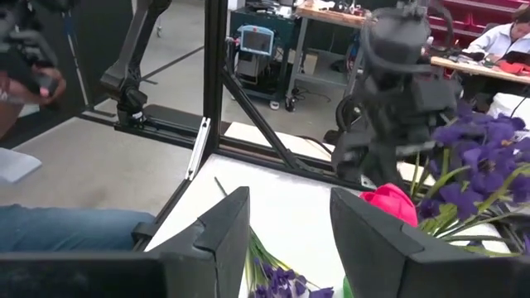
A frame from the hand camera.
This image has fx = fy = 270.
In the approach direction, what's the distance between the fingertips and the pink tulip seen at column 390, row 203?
5.9 centimeters

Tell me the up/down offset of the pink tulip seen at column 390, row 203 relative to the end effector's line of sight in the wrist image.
4.0 centimeters down

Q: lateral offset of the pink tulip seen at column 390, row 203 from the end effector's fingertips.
7.2 centimeters right

